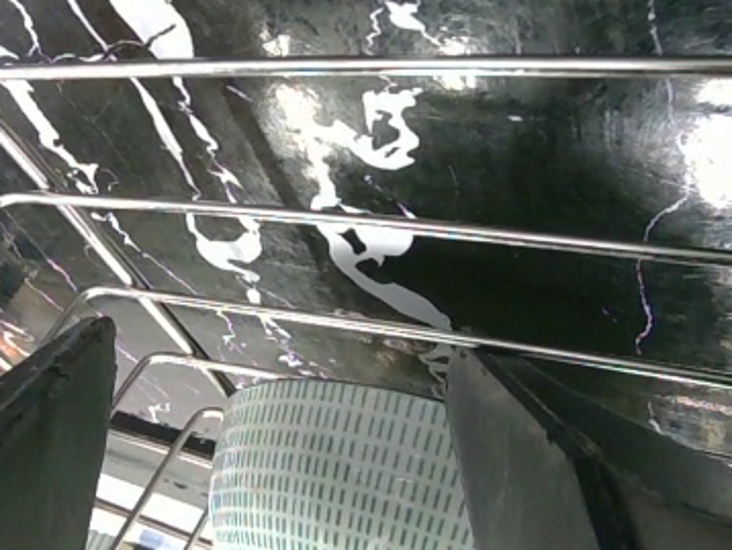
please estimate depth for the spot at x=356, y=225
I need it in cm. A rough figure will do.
Approximately 16 cm.
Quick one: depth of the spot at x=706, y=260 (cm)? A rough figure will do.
Close to 14 cm.
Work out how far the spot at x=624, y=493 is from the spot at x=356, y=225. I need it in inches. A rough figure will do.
Roughly 4 in in a straight line.
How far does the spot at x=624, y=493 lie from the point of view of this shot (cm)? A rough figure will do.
Roughly 8 cm from the viewpoint.
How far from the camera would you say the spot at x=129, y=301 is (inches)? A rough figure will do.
10 in.
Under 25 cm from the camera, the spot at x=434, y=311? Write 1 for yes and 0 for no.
1
